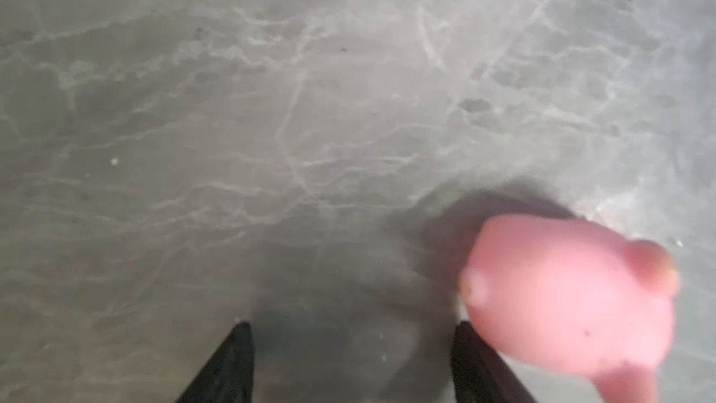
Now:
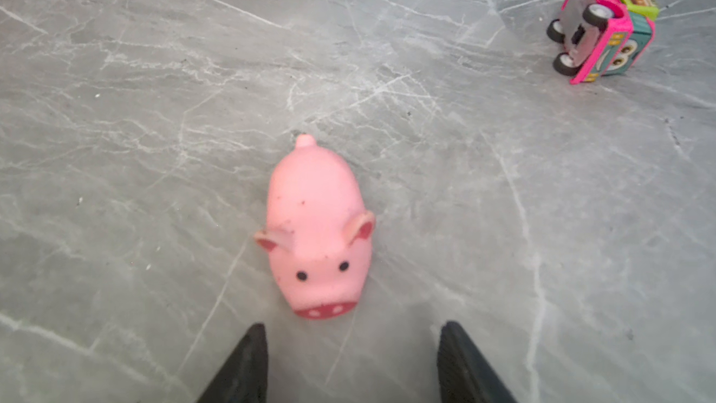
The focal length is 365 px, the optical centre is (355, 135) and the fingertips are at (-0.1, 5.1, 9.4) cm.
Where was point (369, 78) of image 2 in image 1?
out of view
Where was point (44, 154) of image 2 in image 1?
[129, 283]
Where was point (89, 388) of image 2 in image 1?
out of view
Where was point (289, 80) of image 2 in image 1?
[406, 3]
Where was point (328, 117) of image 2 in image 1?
[505, 57]
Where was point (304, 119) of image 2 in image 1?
[469, 75]
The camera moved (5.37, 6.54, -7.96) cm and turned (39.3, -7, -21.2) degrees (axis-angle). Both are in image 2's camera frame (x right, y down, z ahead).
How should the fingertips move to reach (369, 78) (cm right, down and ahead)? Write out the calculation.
In image 1: out of view, so can't triangulate
Estimated depth ≈ 16.8 cm
Right of the camera ≈ 0.6 cm
Down from the camera ≈ -2.4 cm
From the fingertips = (right, down, depth) - fingertips = (0.6, -2.4, 16.8) - (-0.1, 5.1, 9.4) = (0.7, -7.5, 7.4) cm
Would the fingertips close on that exact spot? no
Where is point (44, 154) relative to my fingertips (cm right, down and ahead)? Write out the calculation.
In image 1: (129, 283)
Lens distortion: small
Without the rotation = (129, 283) rotated by (-39.3, 7, 21.2) degrees = (-46, 541)
Shift in y = 541 - 154 = 387 px
Pixels from centre = 541 - 135 = 406 px
Depth = (focal length × move down - pixels from centre × move ahead) / shift = (365 × 6.54 - 406 × (-7.96)) / 387 = (2387.1 - (-3231.76)) / 387 = 5618.86 / 387 = 14.5 cm
Right of the camera = (x - centre x) × depth / focal length = (44 - 355) × 14.5 / 365 = -12.4 cm
Down from the camera = (y - centre y) × depth / focal length = (154 - 135) × 14.5 / 365 = 0.8 cm
From the fingertips = (right, down, depth) - fingertips = (-12.4, 0.8, 14.5) - (-0.1, 5.1, 9.4) = (-12.3, -4.3, 5.1) cm
Would the fingertips close on that exact spot? no
